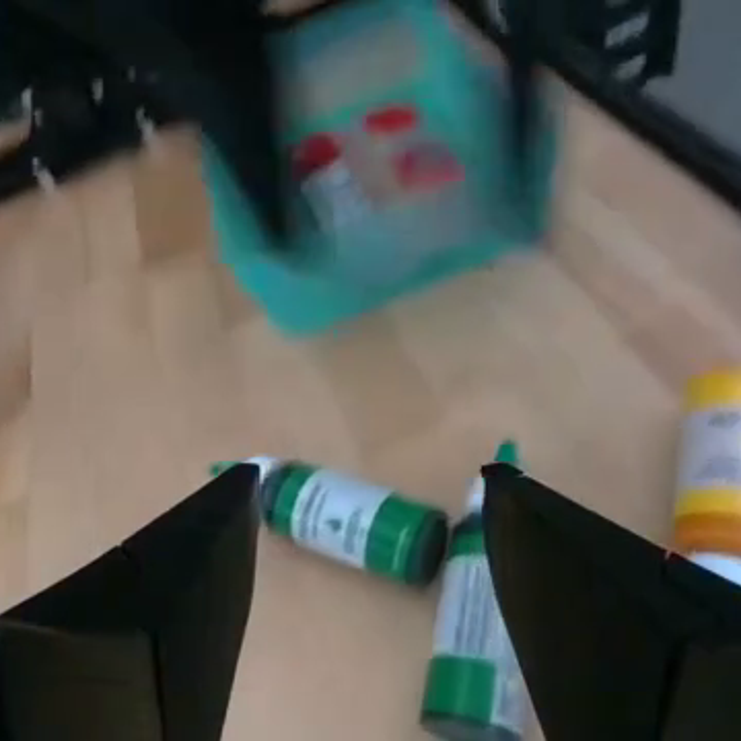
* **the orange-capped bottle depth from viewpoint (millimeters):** 242
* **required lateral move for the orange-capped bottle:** right
